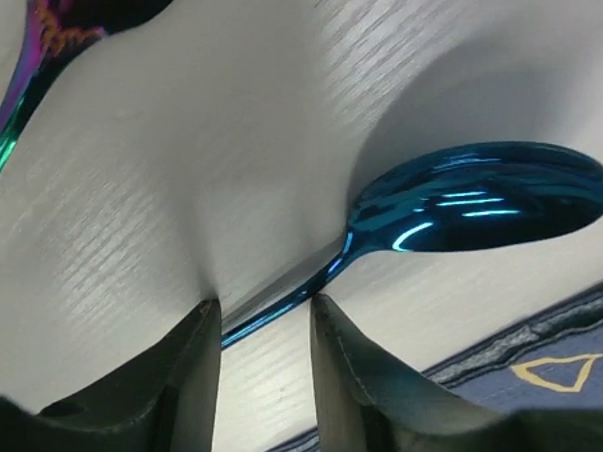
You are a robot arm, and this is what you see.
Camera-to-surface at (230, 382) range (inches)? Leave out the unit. 6.8
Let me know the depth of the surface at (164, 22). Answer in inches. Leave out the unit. 3.5
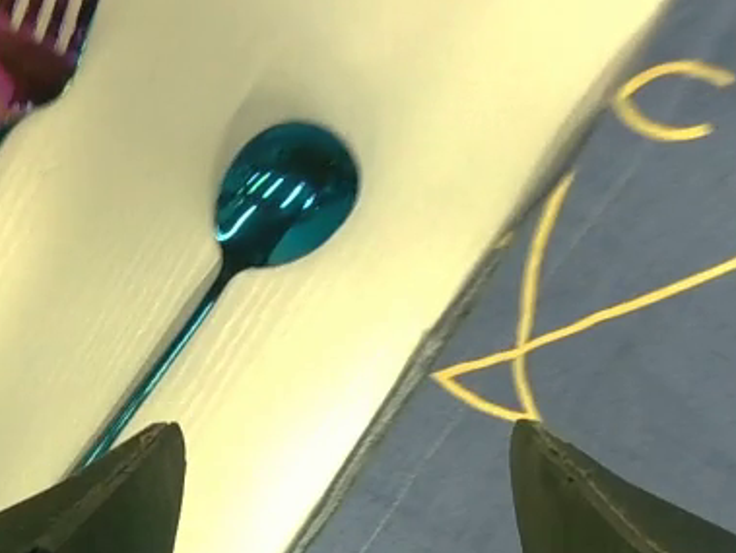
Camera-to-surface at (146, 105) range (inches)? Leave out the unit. 9.3
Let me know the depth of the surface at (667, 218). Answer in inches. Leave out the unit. 10.9
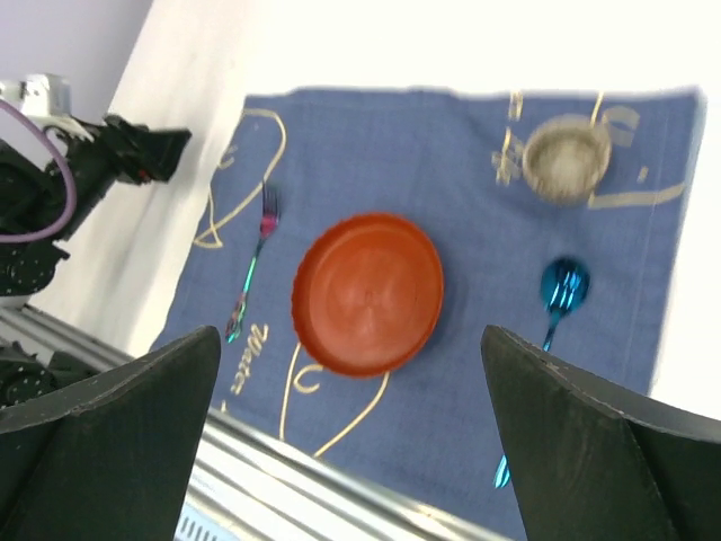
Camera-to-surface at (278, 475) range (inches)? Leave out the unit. 18.5
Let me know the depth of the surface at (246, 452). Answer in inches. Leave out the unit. 19.4
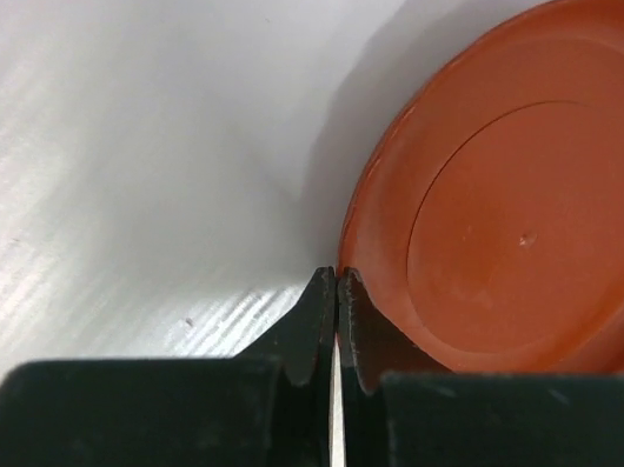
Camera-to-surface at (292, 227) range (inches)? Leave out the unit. 5.7
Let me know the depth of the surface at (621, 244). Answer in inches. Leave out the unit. 7.3
